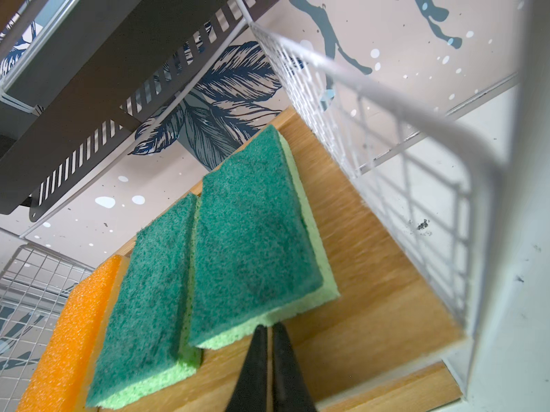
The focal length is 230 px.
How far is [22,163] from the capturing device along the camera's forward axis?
0.213 metres

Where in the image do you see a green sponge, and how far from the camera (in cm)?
(254,228), 11.7 cm

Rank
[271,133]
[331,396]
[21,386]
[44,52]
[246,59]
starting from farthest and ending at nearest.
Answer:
[21,386] > [246,59] > [44,52] > [271,133] > [331,396]

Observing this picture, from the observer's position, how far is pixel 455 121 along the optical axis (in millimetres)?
381

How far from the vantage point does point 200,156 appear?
42.8cm

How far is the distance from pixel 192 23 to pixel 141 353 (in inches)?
8.27

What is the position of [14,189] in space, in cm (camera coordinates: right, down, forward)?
(-26.7, -1.6, 23.1)

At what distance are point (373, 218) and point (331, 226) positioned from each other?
19 mm

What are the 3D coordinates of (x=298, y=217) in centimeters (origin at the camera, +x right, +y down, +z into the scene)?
(1.1, 0.5, 10.7)

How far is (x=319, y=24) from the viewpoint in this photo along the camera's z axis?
0.328m

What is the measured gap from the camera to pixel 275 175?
12.9cm

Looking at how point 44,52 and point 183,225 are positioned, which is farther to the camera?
point 44,52

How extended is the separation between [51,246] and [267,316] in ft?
2.092

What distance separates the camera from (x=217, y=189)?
157mm

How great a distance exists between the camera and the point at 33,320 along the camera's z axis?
21.96 inches

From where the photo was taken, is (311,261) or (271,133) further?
(271,133)

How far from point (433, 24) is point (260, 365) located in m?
0.475

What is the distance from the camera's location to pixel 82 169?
0.242 meters
